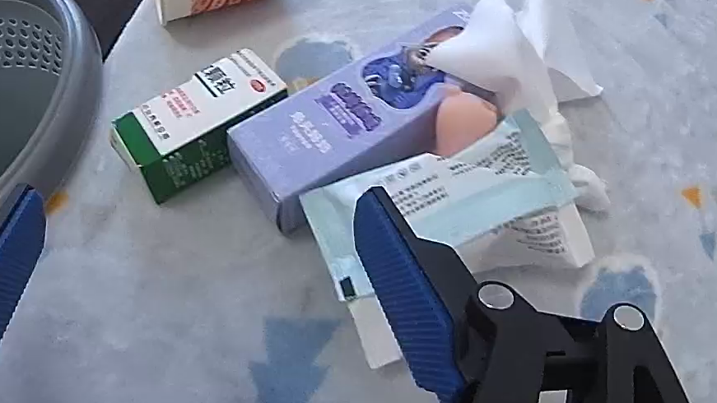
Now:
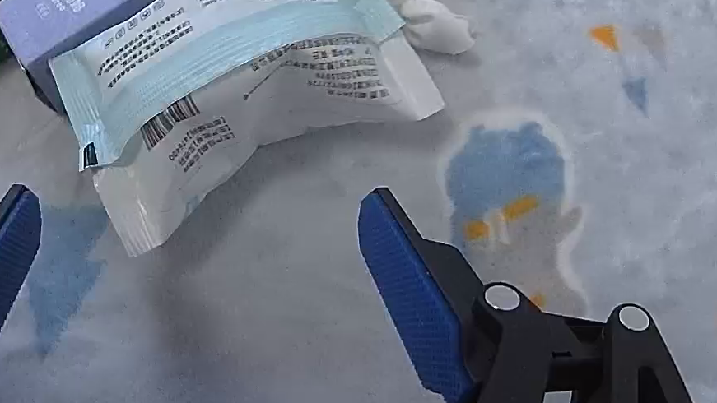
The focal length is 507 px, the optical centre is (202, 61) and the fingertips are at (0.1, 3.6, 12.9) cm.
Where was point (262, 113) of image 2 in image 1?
[480, 258]
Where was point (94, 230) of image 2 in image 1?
[320, 340]
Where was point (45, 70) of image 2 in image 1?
[295, 201]
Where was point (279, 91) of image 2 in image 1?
[495, 244]
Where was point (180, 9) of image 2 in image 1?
[435, 175]
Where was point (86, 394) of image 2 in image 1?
out of view
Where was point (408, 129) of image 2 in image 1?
[563, 271]
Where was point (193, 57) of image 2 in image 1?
[451, 219]
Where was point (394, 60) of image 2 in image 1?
[567, 222]
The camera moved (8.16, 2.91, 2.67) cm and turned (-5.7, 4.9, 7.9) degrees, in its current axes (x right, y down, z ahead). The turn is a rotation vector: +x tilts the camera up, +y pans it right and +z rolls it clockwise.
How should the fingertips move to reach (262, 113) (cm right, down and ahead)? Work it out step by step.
Match in image 1: (480, 258)
Lens distortion: too large to triangulate
Depth by eye ≈ 14.4 cm
Right of the camera = (x − centre x) × depth / focal length = (262 − 202) × 14.4 / 507 = 1.7 cm
Down from the camera = (y − centre y) × depth / focal length = (113 − 61) × 14.4 / 507 = 1.5 cm
Offset = (right, down, depth) − fingertips = (1.7, 1.5, 14.4) − (0.1, 3.6, 12.9) = (1.6, -2.1, 1.5) cm
Would the fingertips close on that exact spot? no
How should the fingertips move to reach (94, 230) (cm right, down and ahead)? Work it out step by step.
Match in image 1: (320, 340)
Lens distortion: too large to triangulate
Depth by eye ≈ 16.1 cm
Right of the camera ≈ -3.6 cm
Down from the camera ≈ 5.7 cm
Offset = (right, down, depth) − fingertips = (-3.6, 5.7, 16.1) − (0.1, 3.6, 12.9) = (-3.7, 2.1, 3.2) cm
Would the fingertips close on that exact spot? no
